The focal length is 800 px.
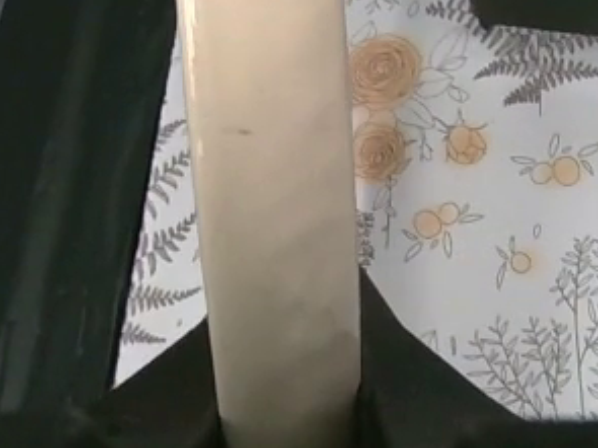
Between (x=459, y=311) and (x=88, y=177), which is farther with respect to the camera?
(x=88, y=177)

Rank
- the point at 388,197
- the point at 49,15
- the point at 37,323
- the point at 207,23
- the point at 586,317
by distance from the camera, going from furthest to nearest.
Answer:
the point at 49,15 > the point at 37,323 > the point at 388,197 > the point at 586,317 > the point at 207,23

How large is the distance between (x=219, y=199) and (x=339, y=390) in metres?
0.024

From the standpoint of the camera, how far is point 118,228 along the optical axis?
15.46 inches

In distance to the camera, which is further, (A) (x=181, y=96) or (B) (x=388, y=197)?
(A) (x=181, y=96)

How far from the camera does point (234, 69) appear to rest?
2.95 inches

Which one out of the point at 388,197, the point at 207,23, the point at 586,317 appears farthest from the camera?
the point at 388,197

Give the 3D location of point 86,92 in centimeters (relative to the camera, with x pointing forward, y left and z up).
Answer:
(43.0, 11.5, 7.2)

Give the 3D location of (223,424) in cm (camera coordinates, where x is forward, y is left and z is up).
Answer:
(8.2, 0.8, -2.0)

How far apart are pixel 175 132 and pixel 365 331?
12.08 inches

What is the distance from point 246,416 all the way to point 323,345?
11mm

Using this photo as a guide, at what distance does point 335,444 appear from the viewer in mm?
87

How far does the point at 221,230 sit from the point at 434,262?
0.861 ft

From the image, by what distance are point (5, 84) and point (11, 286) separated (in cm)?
12.4

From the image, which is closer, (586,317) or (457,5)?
(586,317)

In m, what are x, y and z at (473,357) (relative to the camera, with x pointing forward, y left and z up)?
(0.314, -0.068, -0.052)

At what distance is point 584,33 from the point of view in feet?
1.025

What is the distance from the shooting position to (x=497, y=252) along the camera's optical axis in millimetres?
324

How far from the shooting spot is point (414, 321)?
327 mm

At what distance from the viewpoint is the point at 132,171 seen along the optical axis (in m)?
0.401

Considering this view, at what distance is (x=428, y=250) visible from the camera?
0.335 metres

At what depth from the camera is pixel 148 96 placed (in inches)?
16.29

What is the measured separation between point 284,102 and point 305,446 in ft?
0.120
